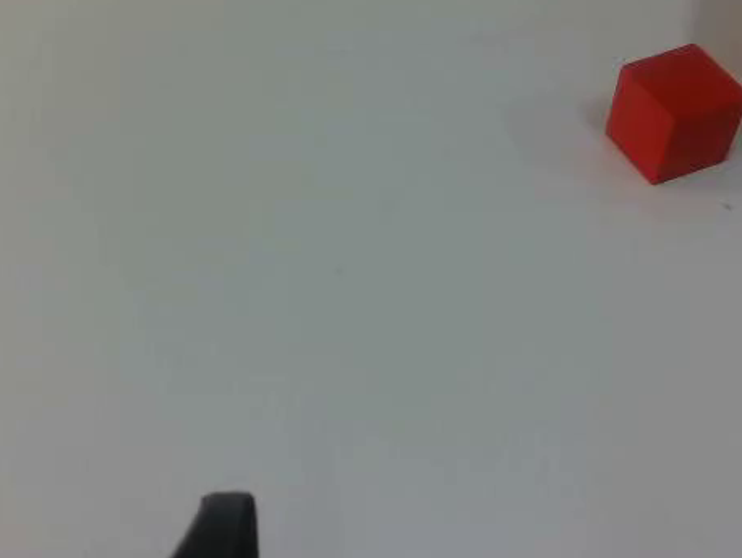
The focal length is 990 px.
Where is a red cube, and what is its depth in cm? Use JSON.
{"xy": [676, 114], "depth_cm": 51.0}
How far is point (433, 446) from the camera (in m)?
0.443
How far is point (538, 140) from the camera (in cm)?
57.6
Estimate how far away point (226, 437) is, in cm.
44.9
